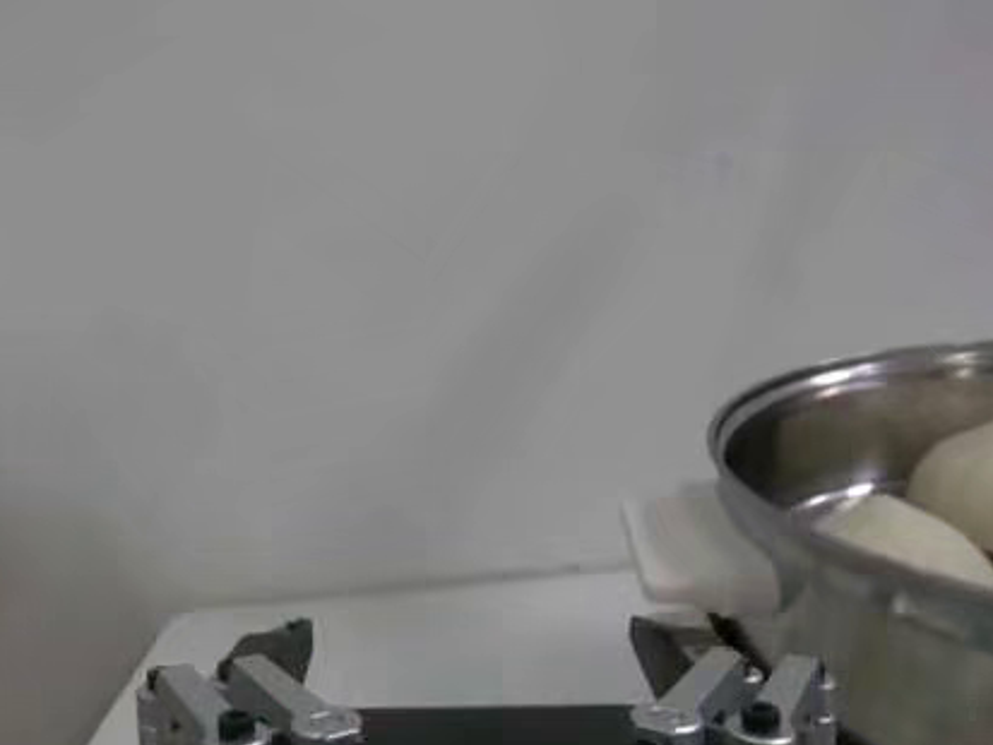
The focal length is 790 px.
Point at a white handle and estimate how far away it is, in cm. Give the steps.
Location: (700, 568)
Endpoints: (640, 575), (745, 543)
Size in pixels = √((745 - 640)² + (575 - 543)²) = 110 px
Actual size ≈ 4.0 cm
Depth = focal length · actual size / size in pixels = 790 · 4.0 / 110 = 28.7 cm
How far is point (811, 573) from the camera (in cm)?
25.0
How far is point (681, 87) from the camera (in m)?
0.559
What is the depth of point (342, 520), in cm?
68.4
